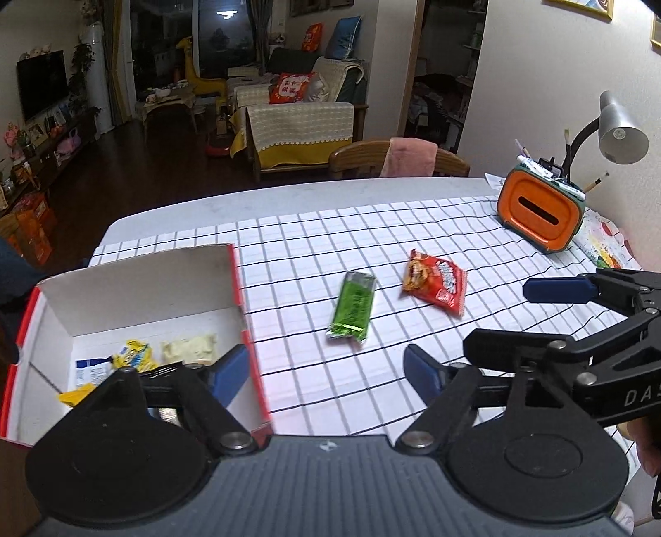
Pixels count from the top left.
(1) Which of the spot at (589, 259) or the spot at (113, 158) is the shorter distance from the camera?
Solution: spot at (589, 259)
(2) So how far away from us is the spot at (91, 169) in this picture? [m] Digits only.
Solution: 2.39
(3) Which is more close to camera, the spot at (538, 109) or the spot at (346, 100)?
Solution: spot at (538, 109)
(4) What distance separates the spot at (110, 63) from the camera? [m] Digits only.
Solution: 2.76
(5) What distance separates the spot at (461, 390) from the camera? [m] Digits only.
Solution: 0.08
